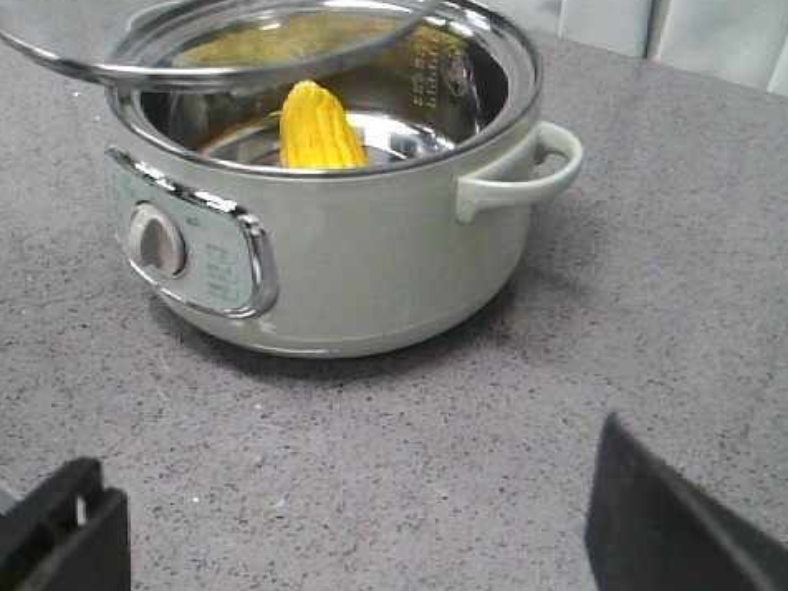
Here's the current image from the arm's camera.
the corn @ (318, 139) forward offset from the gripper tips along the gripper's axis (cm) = 36.9
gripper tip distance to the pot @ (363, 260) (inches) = 11.0
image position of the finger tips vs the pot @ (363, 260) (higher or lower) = lower
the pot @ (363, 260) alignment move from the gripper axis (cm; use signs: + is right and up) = (0.7, -5.5)
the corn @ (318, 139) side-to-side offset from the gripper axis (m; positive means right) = -0.017
